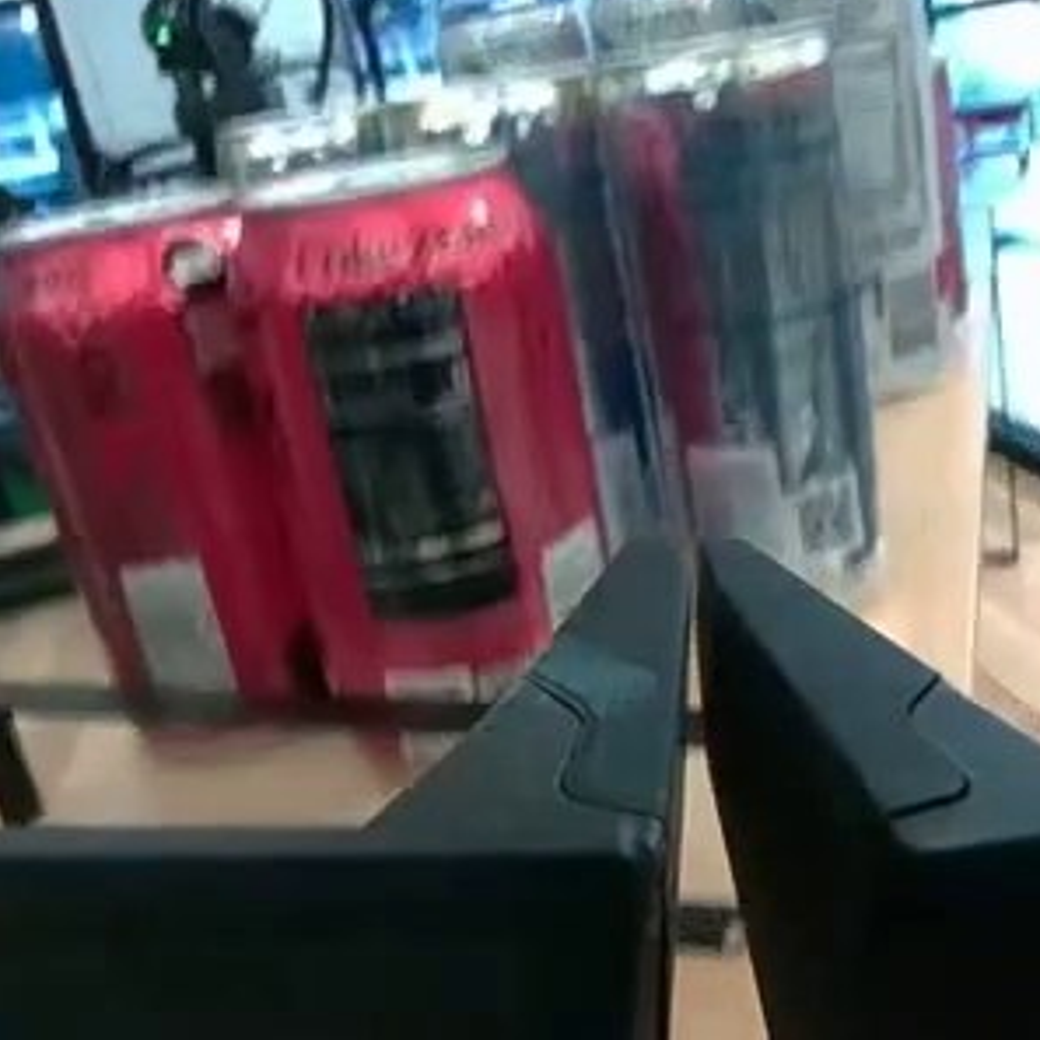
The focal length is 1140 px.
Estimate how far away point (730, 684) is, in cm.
8.9
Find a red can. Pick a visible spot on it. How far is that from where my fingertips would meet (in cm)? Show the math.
Where the fingertips would meet: at (716, 593), depth ≈ 10.9 cm
Red can: at (138, 397), depth ≈ 22.9 cm
Forward = object depth − fingertip depth = 22.9 − 10.9 = 12.0 cm
Right of the fingertips ≈ -10.5 cm
Down from the fingertips ≈ -1.9 cm
Straight-line distance = √(forward² + right² + down²) = √(12.0² + (-10.5)² + (-1.9)²) = 16.1 cm
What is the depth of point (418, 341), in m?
0.20
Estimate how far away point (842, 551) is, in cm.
27.6
